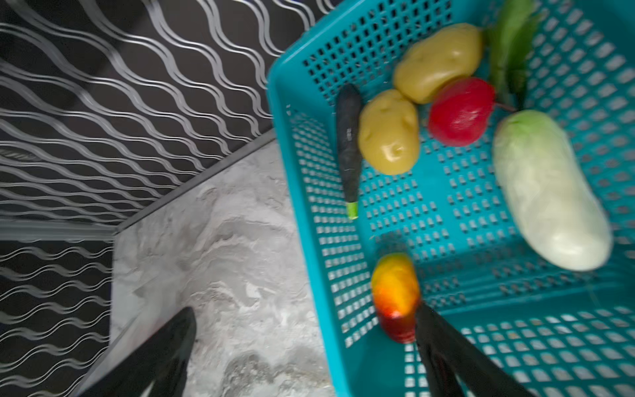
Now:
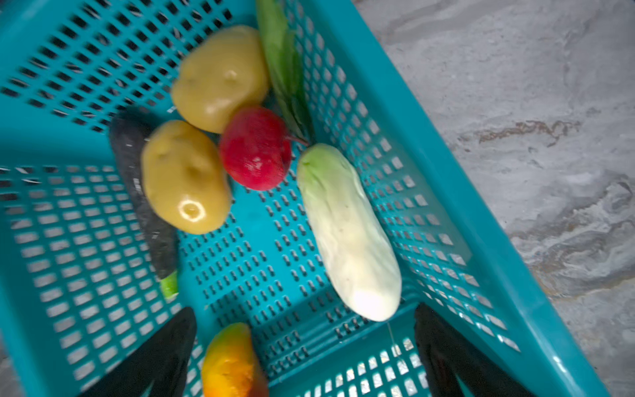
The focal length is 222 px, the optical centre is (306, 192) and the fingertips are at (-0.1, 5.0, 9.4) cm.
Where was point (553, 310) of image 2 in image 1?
out of view
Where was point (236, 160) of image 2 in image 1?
[443, 117]
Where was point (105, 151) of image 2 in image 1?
[322, 113]
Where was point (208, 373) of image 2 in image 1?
[384, 274]
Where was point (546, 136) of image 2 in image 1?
out of view
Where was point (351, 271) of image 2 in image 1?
[555, 212]
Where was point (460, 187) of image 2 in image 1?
out of view
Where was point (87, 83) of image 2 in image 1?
[341, 62]
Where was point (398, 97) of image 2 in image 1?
out of view
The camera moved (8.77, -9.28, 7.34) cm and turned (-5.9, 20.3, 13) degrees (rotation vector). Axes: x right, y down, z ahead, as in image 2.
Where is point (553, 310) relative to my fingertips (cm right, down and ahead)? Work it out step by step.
Match in image 1: out of view, so can't triangulate
Depth by eye ≈ 8.6 cm
Right of the camera ≈ 9.6 cm
Down from the camera ≈ 4.3 cm
From the fingertips = (right, down, depth) - fingertips = (9.6, 4.3, 8.6) - (-0.1, 5.0, 9.4) = (9.7, -0.7, -0.8) cm
Between the fingers? no
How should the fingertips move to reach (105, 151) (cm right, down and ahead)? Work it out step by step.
Match in image 1: (322, 113)
Lens distortion: small
Corrected for the turn = (322, 113) rotated by (5.9, -20.3, -13) degrees = (218, 89)
Disparity in x = 218 - 105 = 113 px
Pixels from centre = 218 - 306 = -88 px
Depth = (focal length · move right - pixels from centre · move ahead) / disparity = (222 · 8.77 - (-88) · 7.34) / 113 = (1946.94 - (-645.92)) / 113 = 2592.86 / 113 = 22.9 cm
Right of the camera ≈ -20.8 cm
Down from the camera ≈ -4.0 cm
From the fingertips = (right, down, depth) - fingertips = (-20.8, -4.0, 22.9) - (-0.1, 5.0, 9.4) = (-20.7, -9.0, 13.5) cm
Between the fingers? no
